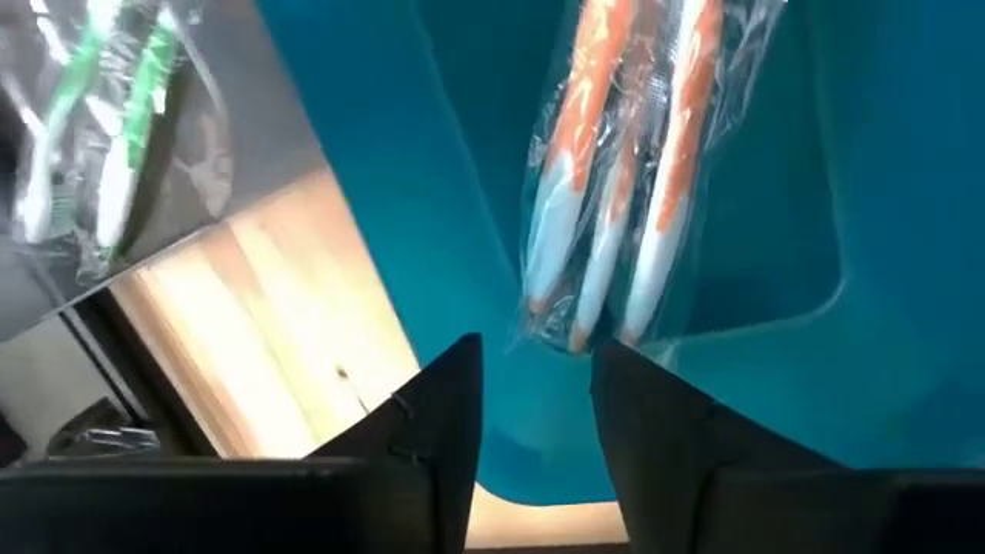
Input: Please find the distance between the teal bin at pixel (805, 162) and the gripper's fingertips.
Output: 0.110 m
Input: Would you need to slide right to line up with the green-and-white toothbrush at pixel (159, 56)?
Output: nope
Input: So how far away from us is the green-and-white toothbrush at pixel (159, 56) in this picture?
Output: 0.185 m
